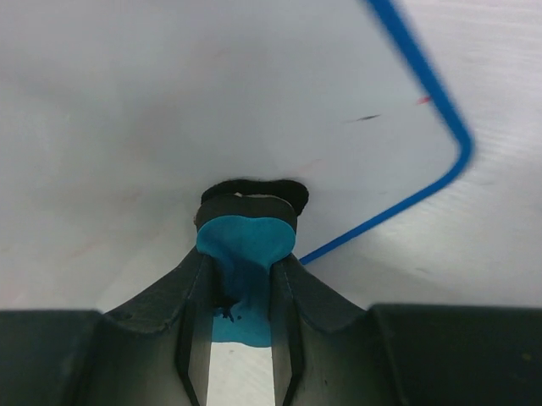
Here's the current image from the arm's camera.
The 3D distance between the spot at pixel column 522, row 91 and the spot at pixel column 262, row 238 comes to 11.0 cm.
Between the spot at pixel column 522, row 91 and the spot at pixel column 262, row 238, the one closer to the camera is the spot at pixel column 262, row 238.
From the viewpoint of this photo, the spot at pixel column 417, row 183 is 15.0 cm away.
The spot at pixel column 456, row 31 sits 14.9 cm from the camera.
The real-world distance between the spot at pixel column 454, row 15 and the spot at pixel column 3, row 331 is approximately 17.5 cm.
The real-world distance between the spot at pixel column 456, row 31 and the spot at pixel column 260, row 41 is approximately 8.6 cm.
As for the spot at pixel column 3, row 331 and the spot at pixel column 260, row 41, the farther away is the spot at pixel column 260, row 41.
